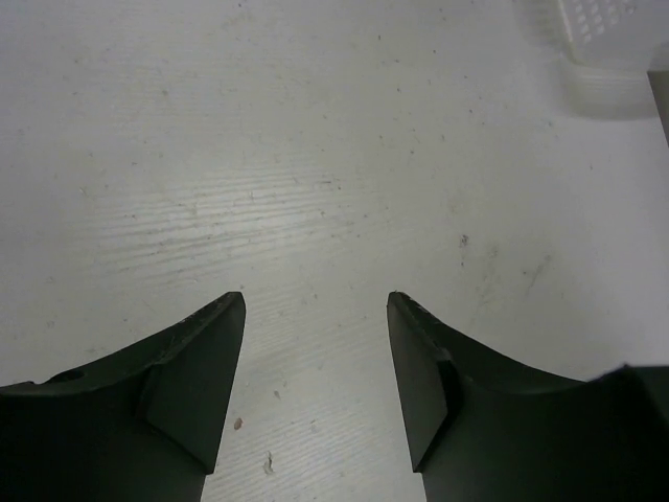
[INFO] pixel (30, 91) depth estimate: 0.19 m.
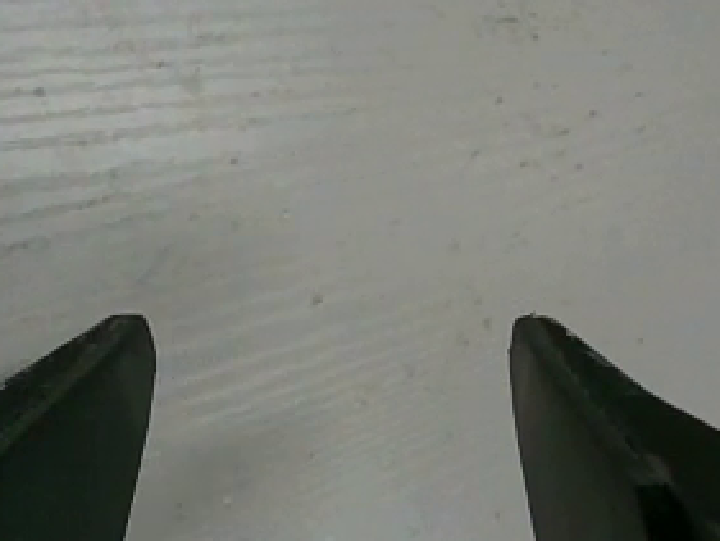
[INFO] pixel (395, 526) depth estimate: 0.20 m.
